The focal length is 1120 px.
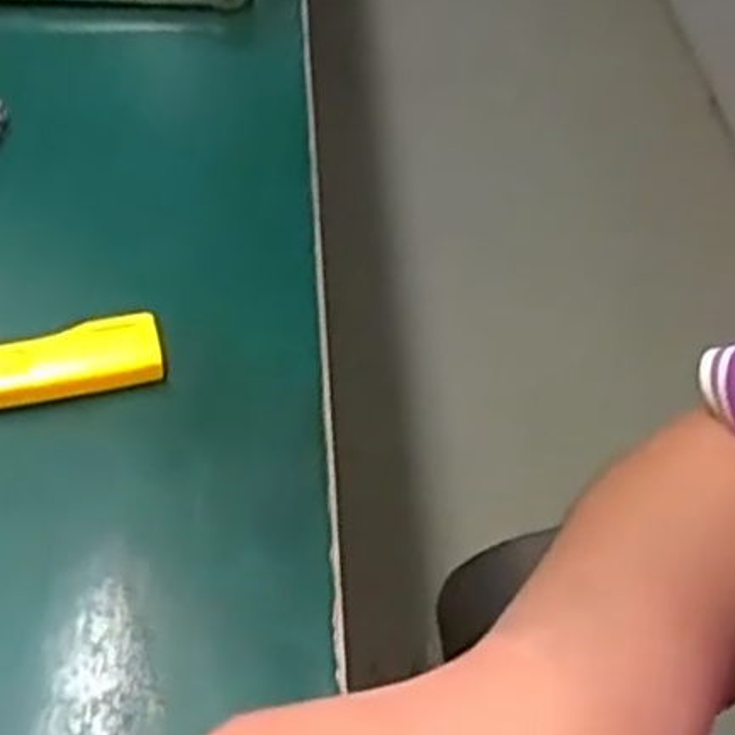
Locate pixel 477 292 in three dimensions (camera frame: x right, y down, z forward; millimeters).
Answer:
(185, -127, 1897)

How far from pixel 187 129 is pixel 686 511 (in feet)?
0.939

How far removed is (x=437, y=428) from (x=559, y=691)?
168.9 centimetres

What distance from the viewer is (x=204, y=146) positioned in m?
0.513

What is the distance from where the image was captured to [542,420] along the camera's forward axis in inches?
78.27

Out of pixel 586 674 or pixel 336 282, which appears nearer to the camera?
pixel 586 674

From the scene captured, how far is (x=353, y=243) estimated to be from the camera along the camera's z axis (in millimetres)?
1751

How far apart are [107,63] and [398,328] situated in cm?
138.7

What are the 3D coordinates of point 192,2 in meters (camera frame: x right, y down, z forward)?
(-0.072, -0.150, 0.449)

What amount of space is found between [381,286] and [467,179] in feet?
0.746

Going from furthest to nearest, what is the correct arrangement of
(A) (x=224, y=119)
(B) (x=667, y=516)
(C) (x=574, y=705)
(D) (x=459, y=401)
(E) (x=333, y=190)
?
(D) (x=459, y=401) > (E) (x=333, y=190) > (A) (x=224, y=119) > (B) (x=667, y=516) > (C) (x=574, y=705)

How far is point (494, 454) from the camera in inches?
78.28

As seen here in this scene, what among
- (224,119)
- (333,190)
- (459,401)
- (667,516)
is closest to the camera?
(667,516)

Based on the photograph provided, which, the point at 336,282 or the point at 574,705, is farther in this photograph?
the point at 336,282

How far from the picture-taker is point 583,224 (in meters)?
1.874

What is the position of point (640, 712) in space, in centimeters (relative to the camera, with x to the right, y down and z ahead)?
(5.7, 7.2, 24.4)

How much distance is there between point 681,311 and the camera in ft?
6.302

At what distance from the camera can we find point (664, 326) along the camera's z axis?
1933mm

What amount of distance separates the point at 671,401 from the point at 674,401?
0.60 inches

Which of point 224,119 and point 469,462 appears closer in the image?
point 224,119

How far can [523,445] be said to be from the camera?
6.533 feet

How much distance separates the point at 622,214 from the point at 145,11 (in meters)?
1.499

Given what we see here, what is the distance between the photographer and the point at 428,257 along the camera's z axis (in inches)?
72.58
